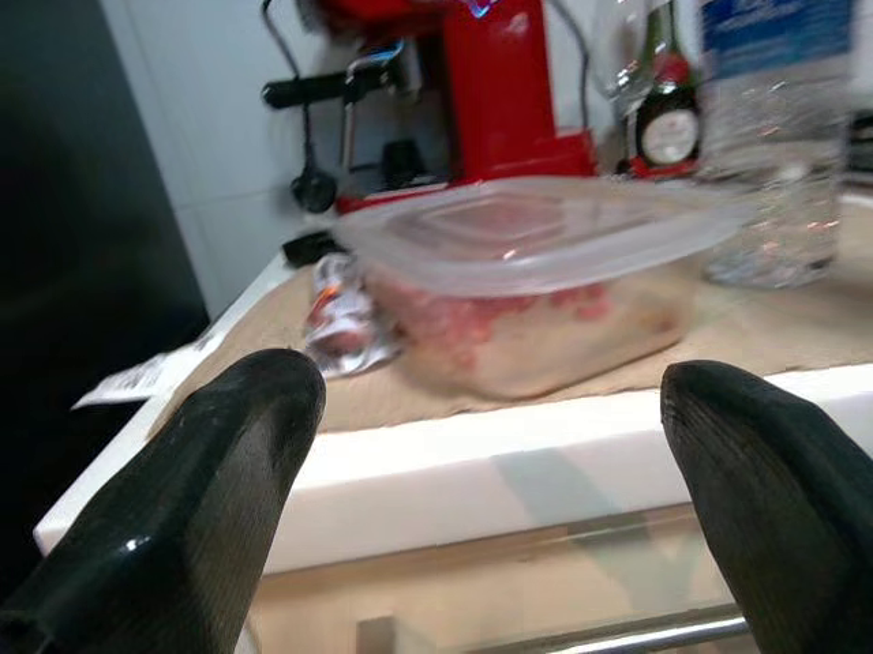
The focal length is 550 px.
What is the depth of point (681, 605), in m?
0.227
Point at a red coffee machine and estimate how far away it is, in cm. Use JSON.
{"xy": [471, 51], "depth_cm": 47.5}
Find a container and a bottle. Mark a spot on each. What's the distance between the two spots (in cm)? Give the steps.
Container: pixel (523, 286), depth ≈ 16.8 cm
Bottle: pixel (774, 98), depth ≈ 24.5 cm
Gap in the image plane ≈ 15.4 cm
Depth gap = 24.5 - 16.8 = 7.7 cm
Distance = √(gap in the image plane² + depth gap²) = √(15.4² + 7.7²) = 17.2 cm
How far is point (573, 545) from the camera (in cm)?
21.0
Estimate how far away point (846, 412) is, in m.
0.183
